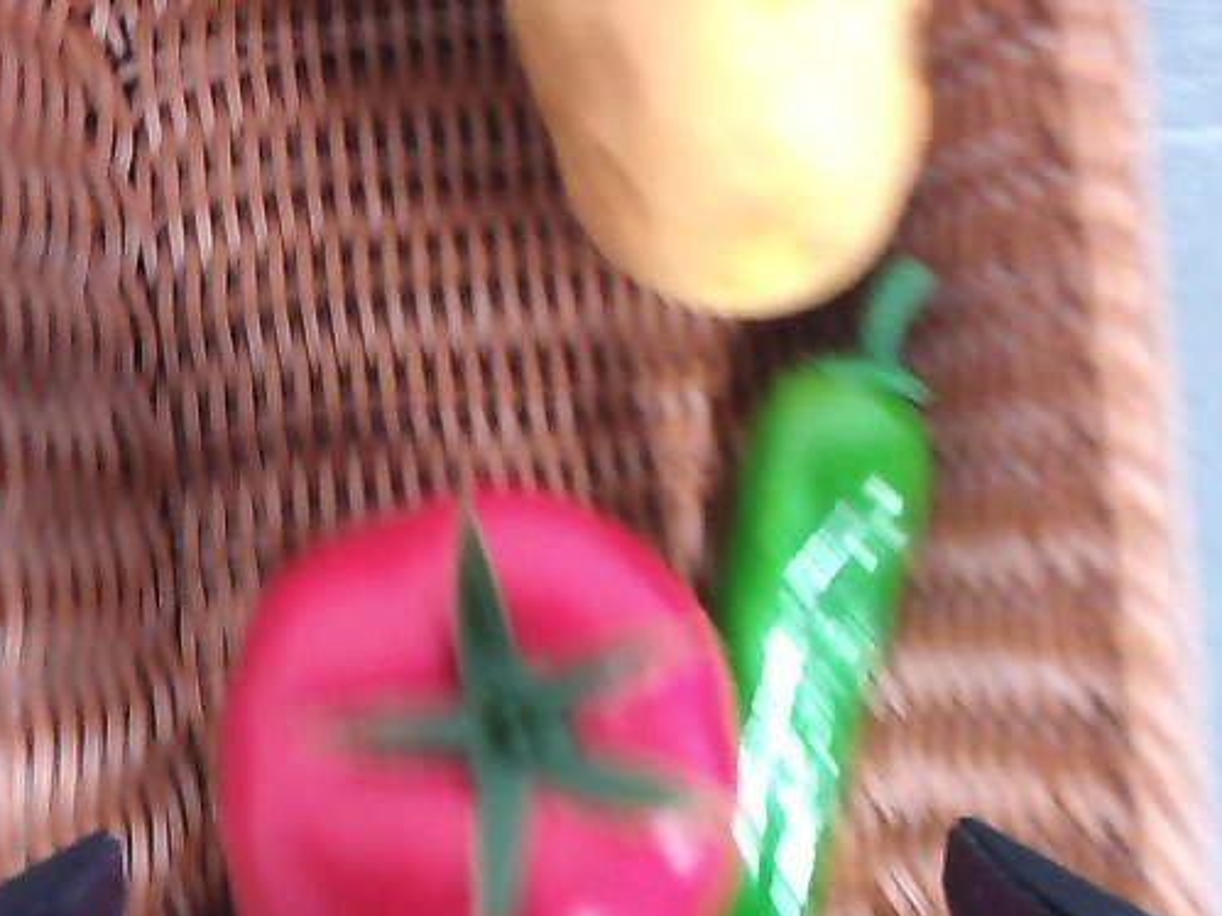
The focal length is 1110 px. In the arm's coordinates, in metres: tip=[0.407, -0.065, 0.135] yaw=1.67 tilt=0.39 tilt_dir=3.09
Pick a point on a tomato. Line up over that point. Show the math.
Tomato: pixel (473, 775)
Where the gripper would land: (538, 822)
Error right in the image: about -0.008 m
Error up in the image: about 0.006 m
Image right, in the arm's axes = (cos(yaw), sin(yaw)) = (cos(1.67), sin(1.67)) = (-0.099, 0.995)
Image up, in the arm's axes = (-sin(yaw), cos(yaw)) = (-0.995, -0.099)
Move = error right * image right + error up * image up = -0.008 * (-0.099, 0.995) + 0.006 * (-0.995, -0.099) = (-0.005, -0.009) m
Target = tip + move = (0.407, -0.065) + (-0.005, -0.009) = (0.402, -0.074) m
Distance to move = sqrt((-0.005)^2 + (-0.009)^2) = 0.010 m
Lined up before moving (within 0.02 m)? 0.010 < 0.02, so yes
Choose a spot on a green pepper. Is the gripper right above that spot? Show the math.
Green pepper: pixel (804, 711)
Where the gripper would land: (538, 822)
Error right in the image: about 0.049 m
Error up in the image: about 0.010 m
Image right, in the arm's axes = (cos(yaw), sin(yaw)) = (cos(1.67), sin(1.67)) = (-0.099, 0.995)
Image up, in the arm's axes = (-sin(yaw), cos(yaw)) = (-0.995, -0.099)
Move = error right * image right + error up * image up = 0.049 * (-0.099, 0.995) + 0.010 * (-0.995, -0.099) = (-0.015, 0.048) m
Target = tip + move = (0.407, -0.065) + (-0.015, 0.048) = (0.392, -0.017) m
Distance to move = sqrt((-0.015)^2 + 0.048^2) = 0.050 m
Lined up (within 0.02 m)? 0.050 >= 0.02, so no
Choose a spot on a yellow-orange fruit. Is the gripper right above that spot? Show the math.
Yellow-orange fruit: pixel (730, 133)
Where the gripper would land: (538, 822)
Error right in the image: about 0.031 m
Error up in the image: about 0.099 m
Image right, in the arm's axes = (cos(yaw), sin(yaw)) = (cos(1.67), sin(1.67)) = (-0.099, 0.995)
Image up, in the arm's axes = (-sin(yaw), cos(yaw)) = (-0.995, -0.099)
Move = error right * image right + error up * image up = 0.031 * (-0.099, 0.995) + 0.099 * (-0.995, -0.099) = (-0.102, 0.021) m
Target = tip + move = (0.407, -0.065) + (-0.102, 0.021) = (0.305, -0.044) m
Distance to move = sqrt((-0.102)^2 + 0.021^2) = 0.104 m
Lined up (within 0.02 m)? 0.104 >= 0.02, so no
